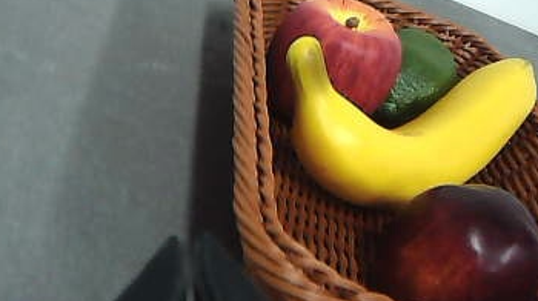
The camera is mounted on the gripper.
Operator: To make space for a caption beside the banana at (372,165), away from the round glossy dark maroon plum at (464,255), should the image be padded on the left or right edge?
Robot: Left.
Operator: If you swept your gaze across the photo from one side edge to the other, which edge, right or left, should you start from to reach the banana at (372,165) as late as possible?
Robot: Left.
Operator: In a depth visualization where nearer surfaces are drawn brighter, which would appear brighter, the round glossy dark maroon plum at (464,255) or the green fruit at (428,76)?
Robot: The round glossy dark maroon plum.
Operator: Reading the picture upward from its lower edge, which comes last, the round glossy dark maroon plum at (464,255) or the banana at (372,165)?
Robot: The banana.
